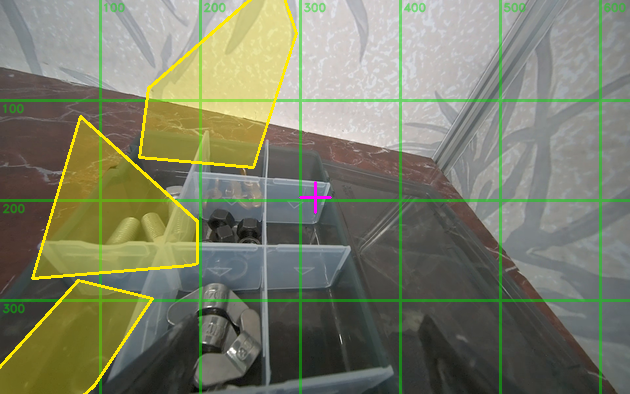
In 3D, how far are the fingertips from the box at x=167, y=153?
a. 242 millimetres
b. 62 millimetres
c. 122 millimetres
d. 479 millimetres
a.
